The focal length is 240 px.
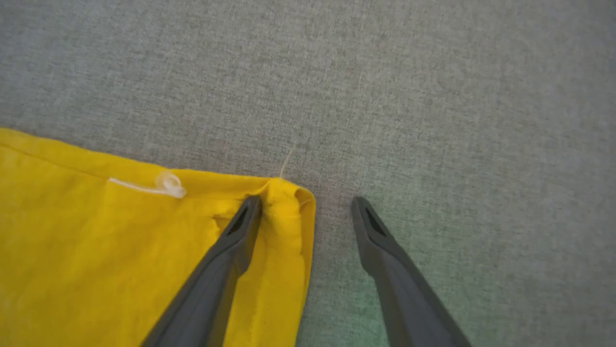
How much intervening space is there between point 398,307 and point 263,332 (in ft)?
0.187

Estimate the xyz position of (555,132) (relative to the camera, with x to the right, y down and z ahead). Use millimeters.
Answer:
(126, -20, 115)

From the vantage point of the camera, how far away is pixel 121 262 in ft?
0.300

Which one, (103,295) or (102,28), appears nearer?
(103,295)

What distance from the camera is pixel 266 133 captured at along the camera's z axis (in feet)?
0.341

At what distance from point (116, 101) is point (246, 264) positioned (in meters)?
0.092

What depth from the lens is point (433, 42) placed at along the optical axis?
0.118 meters

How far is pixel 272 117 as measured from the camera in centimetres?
10.5

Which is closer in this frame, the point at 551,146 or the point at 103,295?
the point at 103,295

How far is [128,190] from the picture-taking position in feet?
0.311

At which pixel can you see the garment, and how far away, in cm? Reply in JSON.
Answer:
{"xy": [96, 241], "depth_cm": 9.1}

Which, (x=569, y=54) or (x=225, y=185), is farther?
(x=569, y=54)

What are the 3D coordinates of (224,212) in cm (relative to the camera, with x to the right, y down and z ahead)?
(-3.4, 1.7, 9.8)

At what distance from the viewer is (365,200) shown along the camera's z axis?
3.90 inches

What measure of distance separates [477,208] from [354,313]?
71 mm

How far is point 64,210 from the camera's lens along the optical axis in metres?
0.092

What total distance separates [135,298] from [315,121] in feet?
0.333

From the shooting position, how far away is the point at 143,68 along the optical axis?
10.7 centimetres
